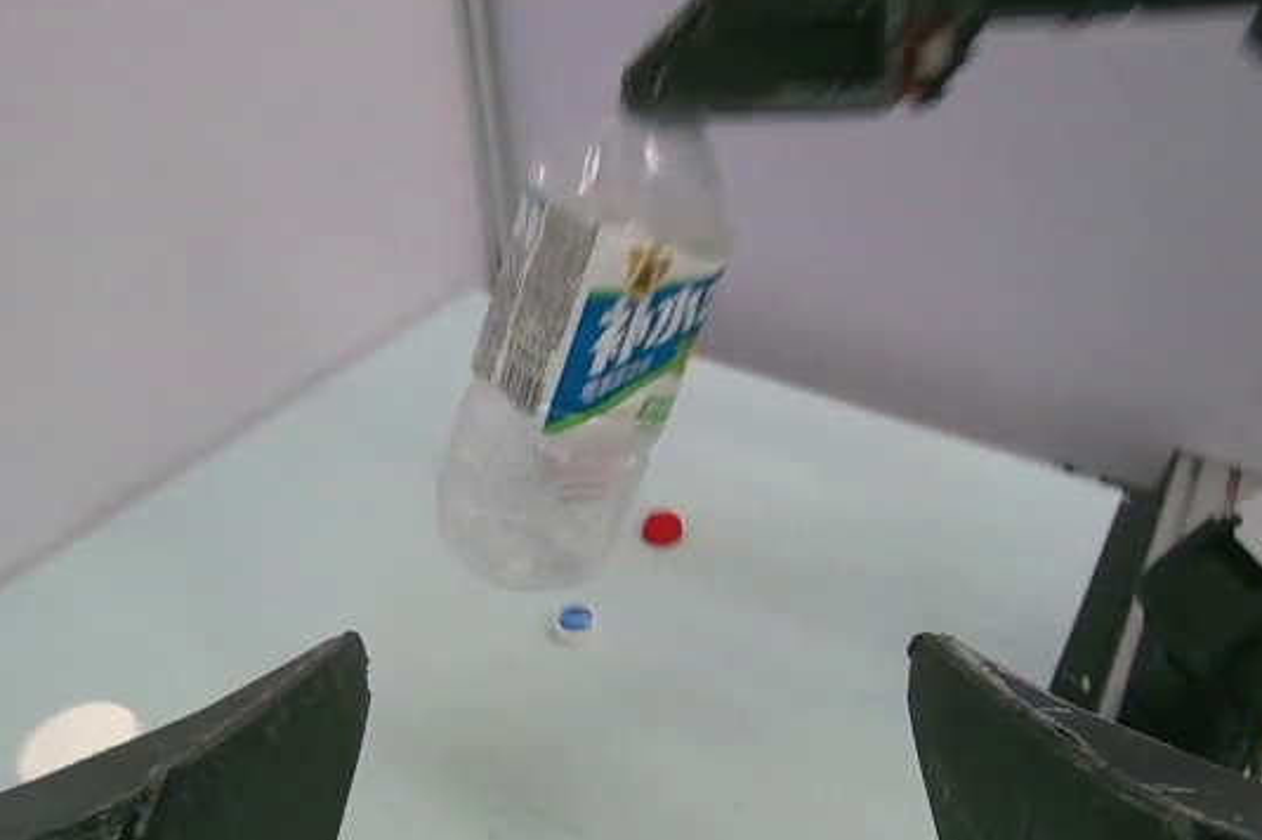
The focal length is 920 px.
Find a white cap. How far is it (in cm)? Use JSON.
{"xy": [86, 727], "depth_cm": 32.0}
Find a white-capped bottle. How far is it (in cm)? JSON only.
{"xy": [621, 241], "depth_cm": 28.9}
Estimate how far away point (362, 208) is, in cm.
86.6
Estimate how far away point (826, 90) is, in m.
0.27
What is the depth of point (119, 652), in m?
0.64
